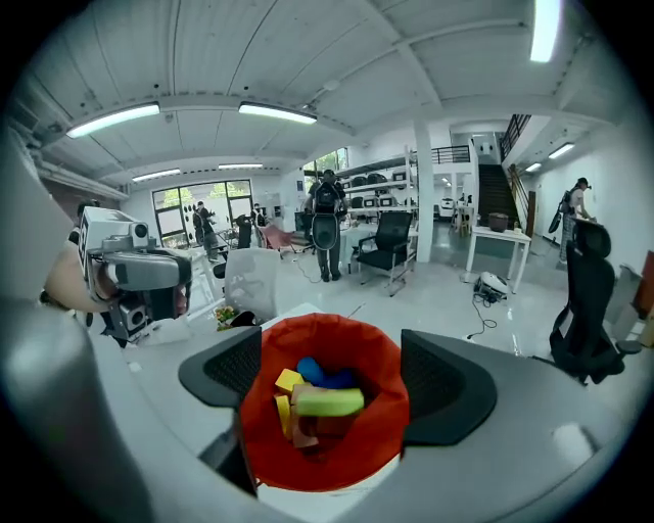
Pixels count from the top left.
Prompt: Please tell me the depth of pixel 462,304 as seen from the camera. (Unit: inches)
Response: Pixel 462,304 sits about 55.2 inches away.

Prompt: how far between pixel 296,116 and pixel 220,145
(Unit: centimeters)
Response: About 223.4 centimeters, straight-line.

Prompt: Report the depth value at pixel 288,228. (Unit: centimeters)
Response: Roughly 623.2 centimeters.

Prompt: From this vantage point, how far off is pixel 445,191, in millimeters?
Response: Its depth is about 6191 millimeters.

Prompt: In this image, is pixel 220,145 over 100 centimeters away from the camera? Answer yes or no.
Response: Yes.

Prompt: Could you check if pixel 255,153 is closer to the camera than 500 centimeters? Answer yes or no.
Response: Yes.

